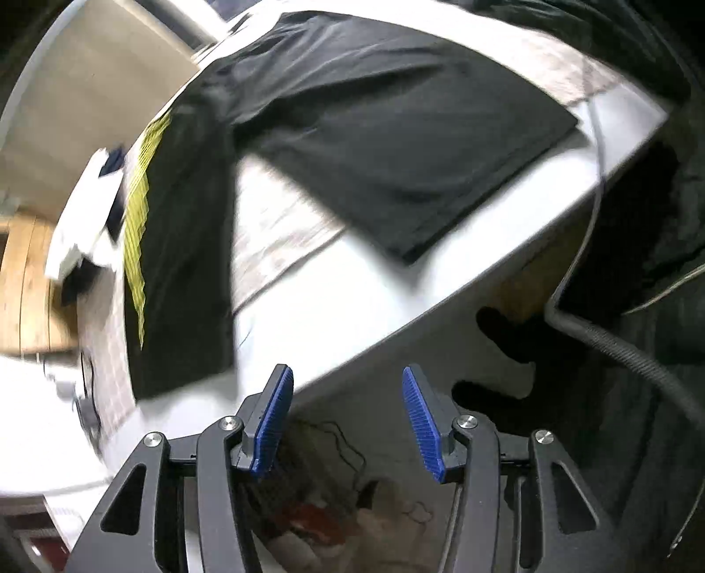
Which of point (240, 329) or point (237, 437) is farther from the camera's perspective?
point (240, 329)

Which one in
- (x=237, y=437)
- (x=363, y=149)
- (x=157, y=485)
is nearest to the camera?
(x=157, y=485)

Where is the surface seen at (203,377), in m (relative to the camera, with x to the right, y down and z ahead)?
(-0.122, 0.066, 0.199)

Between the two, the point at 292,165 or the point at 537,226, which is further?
the point at 292,165

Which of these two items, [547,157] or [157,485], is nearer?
[157,485]

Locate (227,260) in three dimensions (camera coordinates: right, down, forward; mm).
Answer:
(-103, -33, 213)

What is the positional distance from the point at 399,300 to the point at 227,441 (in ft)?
0.36

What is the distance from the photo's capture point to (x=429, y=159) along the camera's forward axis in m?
0.15

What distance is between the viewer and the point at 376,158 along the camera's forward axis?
6.41 inches

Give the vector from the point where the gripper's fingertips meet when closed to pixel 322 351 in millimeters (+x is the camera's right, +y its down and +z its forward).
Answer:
(-16, -3, 31)

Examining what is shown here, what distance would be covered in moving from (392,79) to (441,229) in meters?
0.14

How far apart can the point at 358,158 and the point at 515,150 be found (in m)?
0.10

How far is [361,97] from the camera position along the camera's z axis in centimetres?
17.6

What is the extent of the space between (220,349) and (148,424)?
0.626 ft

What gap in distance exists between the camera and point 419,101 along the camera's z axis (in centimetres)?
15.7

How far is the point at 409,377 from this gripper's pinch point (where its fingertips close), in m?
0.04

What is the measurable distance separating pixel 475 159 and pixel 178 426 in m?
0.34

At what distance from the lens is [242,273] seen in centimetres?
20.3

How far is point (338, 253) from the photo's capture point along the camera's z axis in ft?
0.55

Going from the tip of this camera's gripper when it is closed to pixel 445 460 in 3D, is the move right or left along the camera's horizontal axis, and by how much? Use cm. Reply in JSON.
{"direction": "right", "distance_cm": 2.8}

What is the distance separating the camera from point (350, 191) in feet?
0.55

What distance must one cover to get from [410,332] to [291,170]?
151 mm

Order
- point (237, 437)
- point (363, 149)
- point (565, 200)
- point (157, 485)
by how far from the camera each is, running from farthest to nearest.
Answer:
1. point (363, 149)
2. point (565, 200)
3. point (237, 437)
4. point (157, 485)

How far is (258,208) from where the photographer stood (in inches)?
8.14

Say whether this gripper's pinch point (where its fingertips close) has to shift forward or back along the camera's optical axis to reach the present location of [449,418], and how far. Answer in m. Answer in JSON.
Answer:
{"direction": "back", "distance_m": 0.052}

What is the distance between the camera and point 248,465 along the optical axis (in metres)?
0.06

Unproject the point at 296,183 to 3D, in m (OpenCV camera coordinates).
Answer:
(-0.040, -0.088, 0.192)
